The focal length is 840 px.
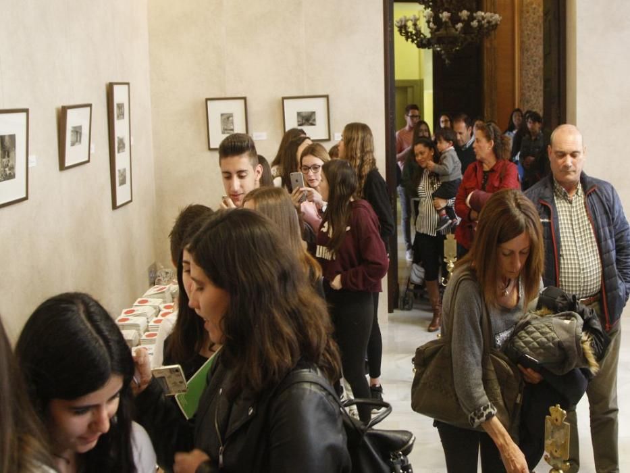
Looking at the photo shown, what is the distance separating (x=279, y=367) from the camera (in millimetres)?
2203

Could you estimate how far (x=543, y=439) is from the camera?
3.57 metres

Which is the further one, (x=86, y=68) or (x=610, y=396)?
(x=86, y=68)

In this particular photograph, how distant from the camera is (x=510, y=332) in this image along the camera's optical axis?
3551mm

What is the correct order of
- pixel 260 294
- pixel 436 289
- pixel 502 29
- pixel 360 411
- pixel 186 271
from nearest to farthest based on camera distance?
1. pixel 260 294
2. pixel 186 271
3. pixel 360 411
4. pixel 436 289
5. pixel 502 29

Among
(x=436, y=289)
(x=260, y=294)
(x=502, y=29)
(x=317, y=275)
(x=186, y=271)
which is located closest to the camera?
(x=260, y=294)

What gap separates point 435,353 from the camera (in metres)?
3.61

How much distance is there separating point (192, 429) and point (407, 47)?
2194 cm

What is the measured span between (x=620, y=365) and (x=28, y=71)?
18.3 ft

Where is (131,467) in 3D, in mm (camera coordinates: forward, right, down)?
(2201, -483, 608)

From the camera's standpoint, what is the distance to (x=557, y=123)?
9594mm

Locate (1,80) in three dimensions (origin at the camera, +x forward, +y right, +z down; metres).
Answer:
(4.76, -1.78, -0.89)

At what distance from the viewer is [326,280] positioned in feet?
18.7

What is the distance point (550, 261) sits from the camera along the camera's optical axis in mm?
4613

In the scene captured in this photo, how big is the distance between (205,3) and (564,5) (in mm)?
4006

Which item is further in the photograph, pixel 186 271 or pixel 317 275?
pixel 317 275

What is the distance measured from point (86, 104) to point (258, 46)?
128 inches

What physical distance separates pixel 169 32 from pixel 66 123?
357 centimetres

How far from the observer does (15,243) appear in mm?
4953

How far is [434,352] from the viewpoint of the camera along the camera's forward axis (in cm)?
361

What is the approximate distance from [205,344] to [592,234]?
8.32ft

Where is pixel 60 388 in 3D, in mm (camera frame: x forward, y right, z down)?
(1965, -597, 357)
